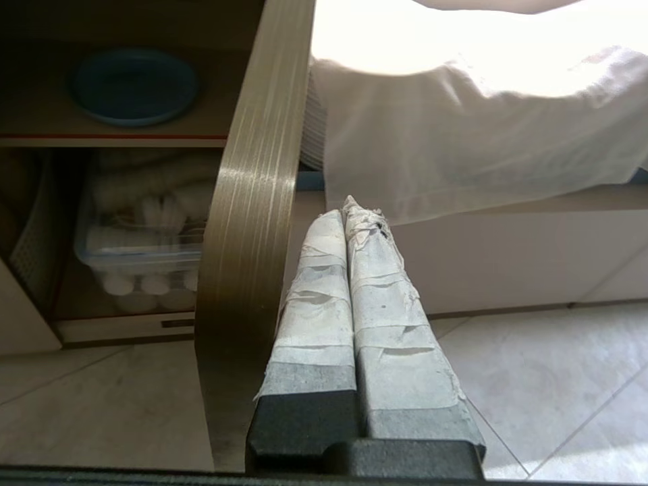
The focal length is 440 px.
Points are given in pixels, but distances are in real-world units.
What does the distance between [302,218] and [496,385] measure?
0.669 meters

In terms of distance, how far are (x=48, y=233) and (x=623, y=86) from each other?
106.8cm

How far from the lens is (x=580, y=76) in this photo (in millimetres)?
675

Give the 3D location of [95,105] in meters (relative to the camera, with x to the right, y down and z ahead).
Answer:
(-0.348, -0.209, 0.646)

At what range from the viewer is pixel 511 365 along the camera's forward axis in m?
1.063

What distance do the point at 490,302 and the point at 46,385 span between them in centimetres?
100.8

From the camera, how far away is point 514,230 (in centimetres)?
82.6

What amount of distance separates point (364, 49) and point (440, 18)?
190 mm

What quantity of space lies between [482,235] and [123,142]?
637 millimetres

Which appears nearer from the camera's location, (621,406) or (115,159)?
(115,159)

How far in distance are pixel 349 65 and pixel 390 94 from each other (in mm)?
71

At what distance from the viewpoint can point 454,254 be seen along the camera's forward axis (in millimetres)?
859

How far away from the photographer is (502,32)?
72.6 cm

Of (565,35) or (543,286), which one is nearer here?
(565,35)

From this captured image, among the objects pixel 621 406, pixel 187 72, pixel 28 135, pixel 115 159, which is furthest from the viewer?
pixel 621 406

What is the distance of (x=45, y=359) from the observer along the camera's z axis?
0.891 metres

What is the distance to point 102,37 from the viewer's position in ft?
2.496

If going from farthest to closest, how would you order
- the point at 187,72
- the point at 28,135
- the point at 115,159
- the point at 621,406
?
1. the point at 621,406
2. the point at 115,159
3. the point at 187,72
4. the point at 28,135

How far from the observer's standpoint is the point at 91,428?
32.59 inches

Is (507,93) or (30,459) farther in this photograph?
(30,459)

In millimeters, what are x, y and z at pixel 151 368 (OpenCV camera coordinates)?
(-371, 269, 917)

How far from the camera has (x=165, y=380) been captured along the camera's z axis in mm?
907

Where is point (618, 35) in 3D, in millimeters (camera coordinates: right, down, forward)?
(466, -329, 697)
